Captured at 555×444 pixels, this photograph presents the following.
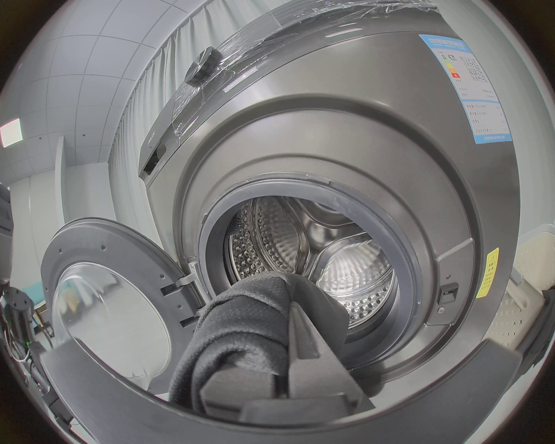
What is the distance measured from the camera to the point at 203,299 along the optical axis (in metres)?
0.28

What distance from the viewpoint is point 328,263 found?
453 mm

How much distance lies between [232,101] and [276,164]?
0.09 metres

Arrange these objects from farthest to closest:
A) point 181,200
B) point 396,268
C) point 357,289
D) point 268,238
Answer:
point 268,238
point 357,289
point 181,200
point 396,268

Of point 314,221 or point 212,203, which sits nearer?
point 212,203

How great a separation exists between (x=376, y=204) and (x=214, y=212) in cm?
18.6

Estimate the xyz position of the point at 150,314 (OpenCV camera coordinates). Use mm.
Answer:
(-248, 180, 208)

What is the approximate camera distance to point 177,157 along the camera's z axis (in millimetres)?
196

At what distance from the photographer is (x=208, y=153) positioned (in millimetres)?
176

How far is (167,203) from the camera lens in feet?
0.81

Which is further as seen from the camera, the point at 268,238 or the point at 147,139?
the point at 268,238

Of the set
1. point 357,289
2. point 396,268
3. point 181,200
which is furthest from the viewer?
point 357,289

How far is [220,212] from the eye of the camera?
0.613 ft

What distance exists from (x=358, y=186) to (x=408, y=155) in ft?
0.16

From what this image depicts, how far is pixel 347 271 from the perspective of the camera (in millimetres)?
432

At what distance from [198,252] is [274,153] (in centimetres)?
20.4

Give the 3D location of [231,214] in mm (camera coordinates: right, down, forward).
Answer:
(-68, -11, 216)

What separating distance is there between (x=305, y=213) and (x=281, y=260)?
0.21 metres

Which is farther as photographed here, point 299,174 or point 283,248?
point 283,248

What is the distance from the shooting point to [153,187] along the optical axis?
0.859 ft

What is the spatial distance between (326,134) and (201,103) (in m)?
0.16

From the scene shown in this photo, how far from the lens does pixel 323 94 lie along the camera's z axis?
99mm

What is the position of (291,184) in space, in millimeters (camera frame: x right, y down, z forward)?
(13, -34, 136)
